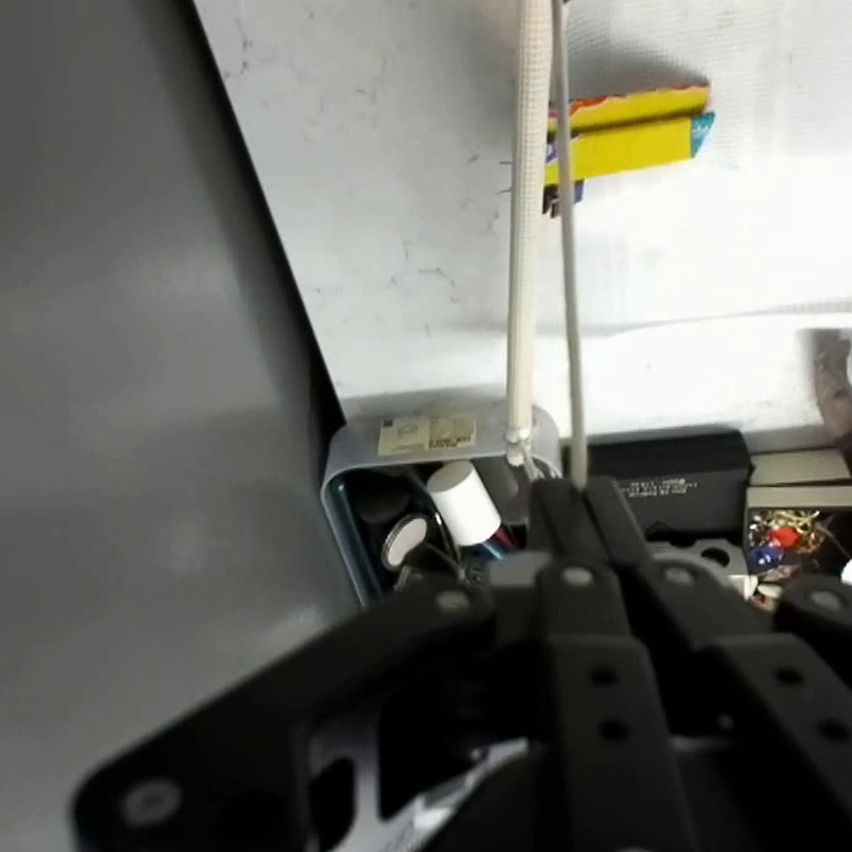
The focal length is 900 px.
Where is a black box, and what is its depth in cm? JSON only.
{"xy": [680, 474], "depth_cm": 56.5}
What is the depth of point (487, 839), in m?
0.084
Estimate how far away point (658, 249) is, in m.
0.497
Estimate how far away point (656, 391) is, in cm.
56.6
